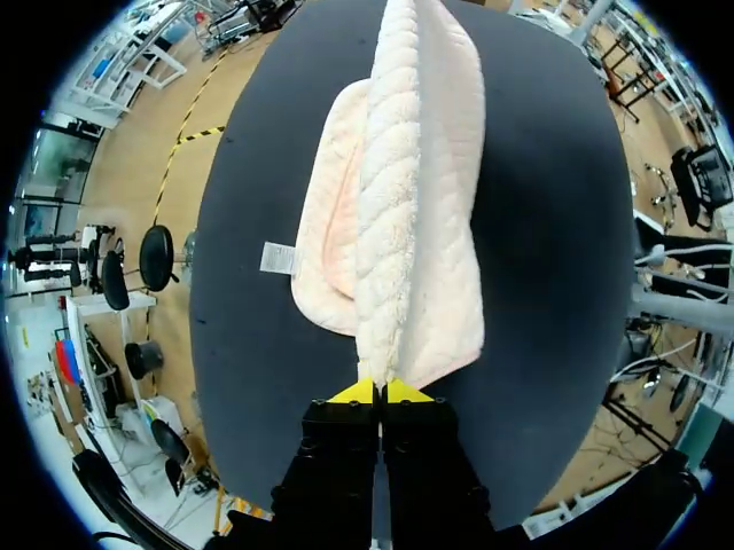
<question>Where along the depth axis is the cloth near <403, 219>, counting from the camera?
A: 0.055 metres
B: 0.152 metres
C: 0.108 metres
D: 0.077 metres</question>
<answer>C</answer>
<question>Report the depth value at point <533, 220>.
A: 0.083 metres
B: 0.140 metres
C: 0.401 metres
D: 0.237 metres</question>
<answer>D</answer>
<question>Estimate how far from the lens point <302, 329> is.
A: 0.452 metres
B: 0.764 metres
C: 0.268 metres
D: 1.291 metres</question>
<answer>C</answer>
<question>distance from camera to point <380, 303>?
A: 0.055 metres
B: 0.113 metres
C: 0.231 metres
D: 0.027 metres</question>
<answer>B</answer>
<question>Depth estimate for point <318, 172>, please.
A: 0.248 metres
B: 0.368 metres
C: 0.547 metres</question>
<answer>A</answer>
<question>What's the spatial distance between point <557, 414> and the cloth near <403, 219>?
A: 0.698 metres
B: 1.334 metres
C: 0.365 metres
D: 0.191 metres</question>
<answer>C</answer>
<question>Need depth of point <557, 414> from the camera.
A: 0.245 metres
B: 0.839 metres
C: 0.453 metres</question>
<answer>A</answer>
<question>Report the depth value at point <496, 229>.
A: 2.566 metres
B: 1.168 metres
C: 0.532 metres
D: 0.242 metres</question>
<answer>D</answer>
